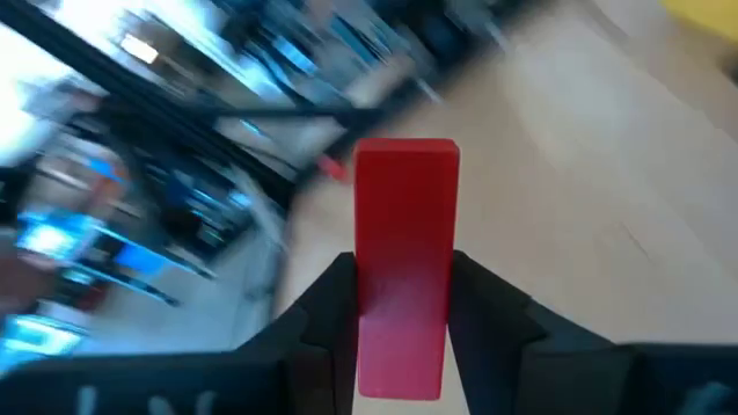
When point 650,315 and the red block at 403,260 are compared by distance to the camera, the closer is the red block at 403,260.
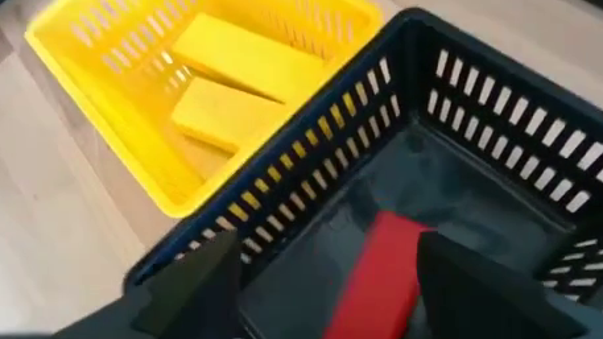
When the black basket at 528,160 and point 155,67 are compared by distance to the camera, the closer is the black basket at 528,160.
